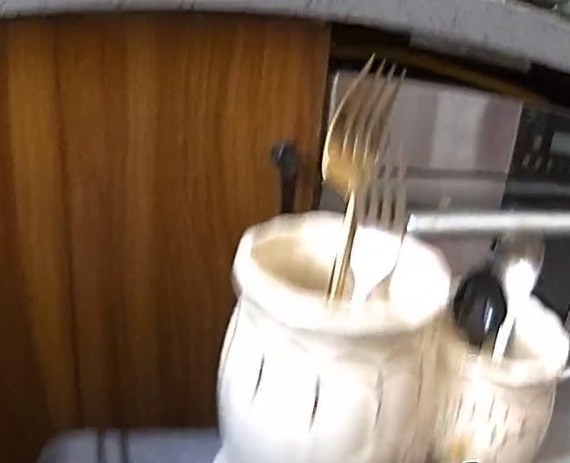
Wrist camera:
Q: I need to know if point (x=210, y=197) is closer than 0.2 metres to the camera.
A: no
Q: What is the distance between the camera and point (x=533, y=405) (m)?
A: 0.222
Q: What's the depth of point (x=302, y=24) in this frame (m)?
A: 0.358
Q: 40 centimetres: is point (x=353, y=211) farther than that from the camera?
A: no
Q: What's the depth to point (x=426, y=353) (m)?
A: 0.203
